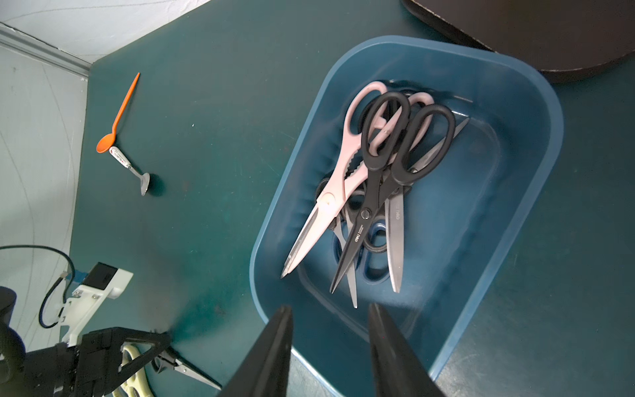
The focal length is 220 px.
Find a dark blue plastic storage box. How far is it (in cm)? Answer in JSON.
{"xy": [468, 205], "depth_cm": 19.3}
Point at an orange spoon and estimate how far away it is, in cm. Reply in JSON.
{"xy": [106, 141], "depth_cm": 48.8}
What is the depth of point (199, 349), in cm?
31.2
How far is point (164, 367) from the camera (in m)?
0.338
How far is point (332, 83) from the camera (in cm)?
19.5
